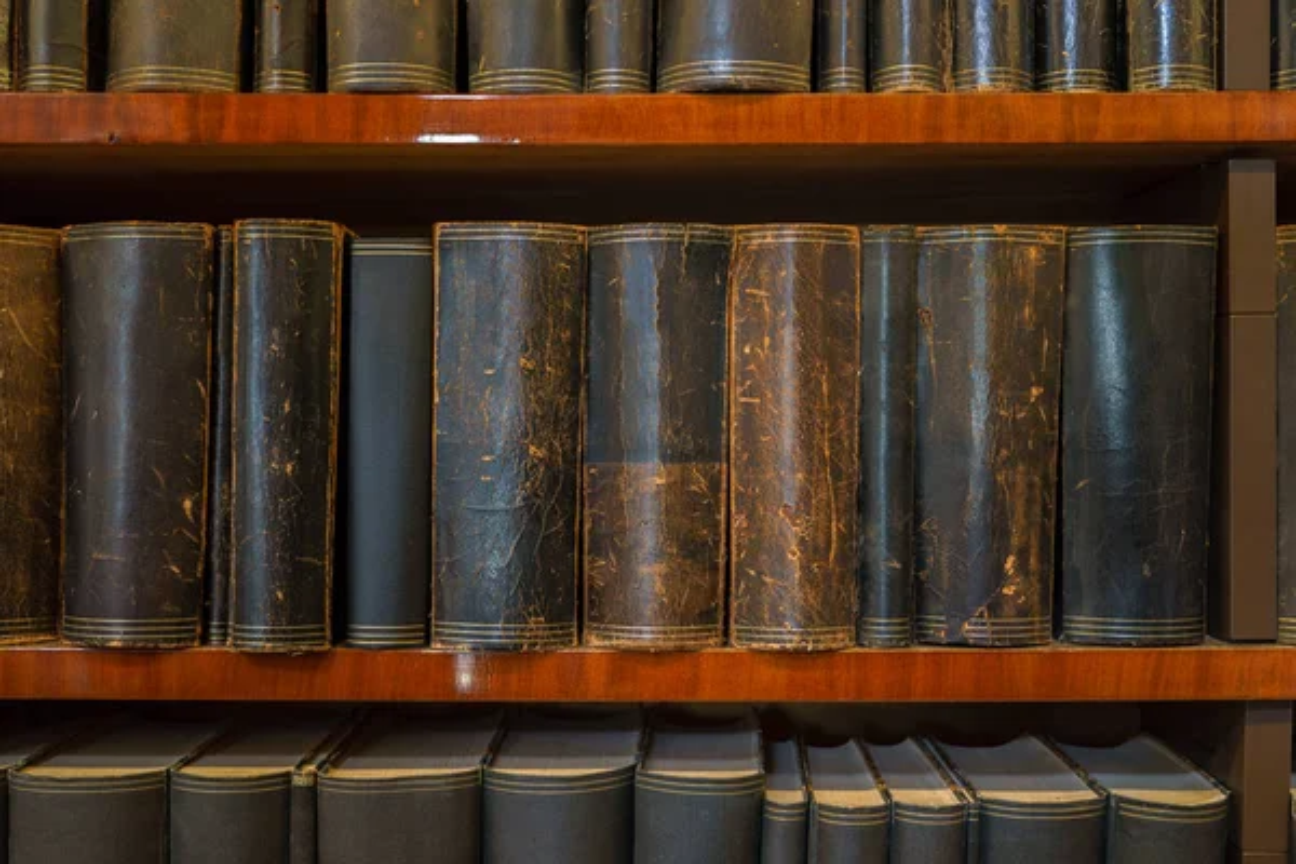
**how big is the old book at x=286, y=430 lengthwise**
~250mm

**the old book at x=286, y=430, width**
~58mm

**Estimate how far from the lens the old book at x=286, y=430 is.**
~1060mm

